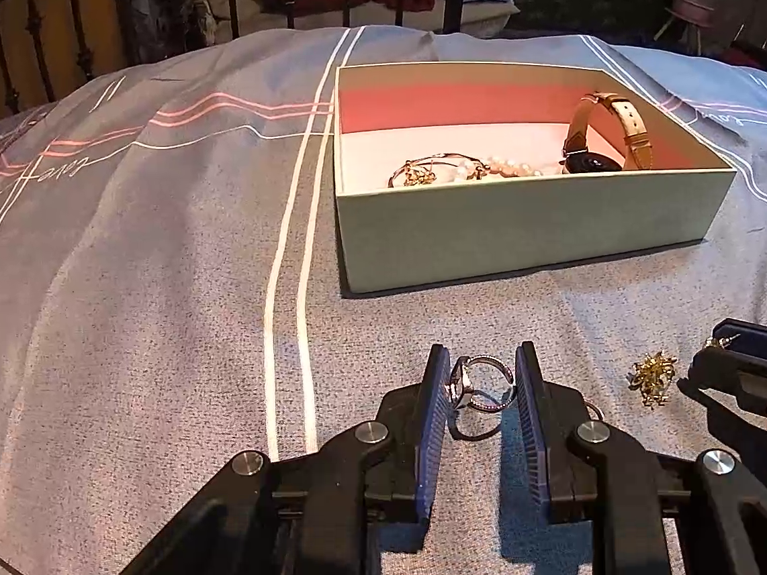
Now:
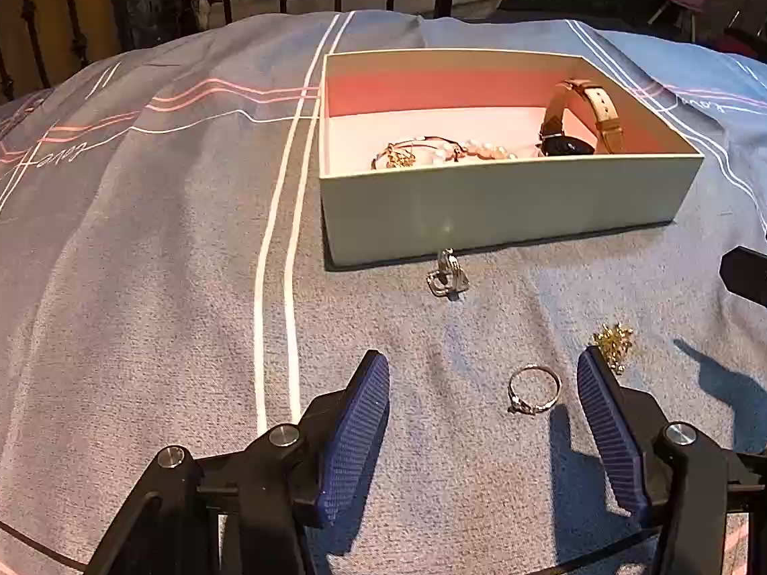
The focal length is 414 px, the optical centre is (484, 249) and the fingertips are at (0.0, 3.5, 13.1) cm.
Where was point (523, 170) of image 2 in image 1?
[550, 188]
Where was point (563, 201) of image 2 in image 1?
[593, 220]
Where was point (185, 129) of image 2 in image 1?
[190, 145]
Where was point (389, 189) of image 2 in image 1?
[410, 208]
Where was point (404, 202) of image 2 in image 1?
[426, 221]
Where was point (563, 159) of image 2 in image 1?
[590, 176]
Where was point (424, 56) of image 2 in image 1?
[439, 69]
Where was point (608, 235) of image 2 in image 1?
[640, 255]
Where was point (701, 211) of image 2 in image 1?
[732, 227]
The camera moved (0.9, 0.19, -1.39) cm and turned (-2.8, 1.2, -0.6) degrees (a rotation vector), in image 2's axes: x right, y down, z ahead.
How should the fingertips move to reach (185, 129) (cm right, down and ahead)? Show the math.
Match in image 1: (190, 145)
Lens distortion: too large to triangulate
Estimated depth ~ 22.8 cm
Right of the camera ~ -21.3 cm
Down from the camera ~ -8.5 cm
Offset = (right, down, depth) - fingertips = (-21.3, -8.5, 22.8) - (0.0, 3.5, 13.1) = (-21.3, -12.0, 9.7) cm
Between the fingers? no
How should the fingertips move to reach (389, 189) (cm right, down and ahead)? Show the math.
Match in image 1: (410, 208)
Lens distortion: too large to triangulate
Estimated depth ~ 15.5 cm
Right of the camera ~ -3.7 cm
Down from the camera ~ -2.3 cm
Offset = (right, down, depth) - fingertips = (-3.7, -2.3, 15.5) - (0.0, 3.5, 13.1) = (-3.7, -5.8, 2.4) cm
Between the fingers? no
